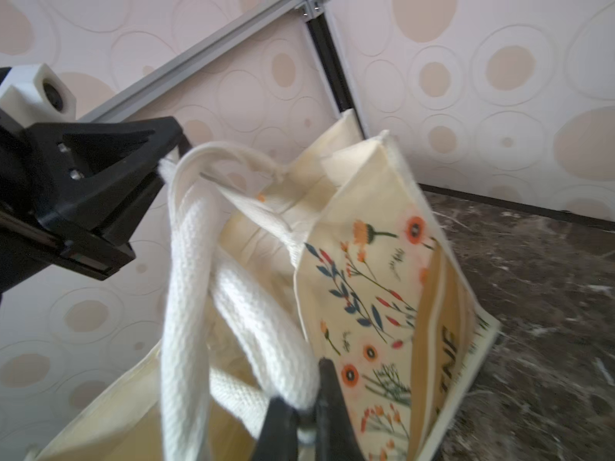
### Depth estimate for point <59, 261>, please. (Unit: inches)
5.9 in.

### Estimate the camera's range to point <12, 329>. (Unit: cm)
40.0 cm.

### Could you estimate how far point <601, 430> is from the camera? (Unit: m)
0.250 m.

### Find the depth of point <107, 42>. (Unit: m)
0.372 m.

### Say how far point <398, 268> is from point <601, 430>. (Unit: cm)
25.1 cm.

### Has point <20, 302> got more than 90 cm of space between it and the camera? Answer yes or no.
No.

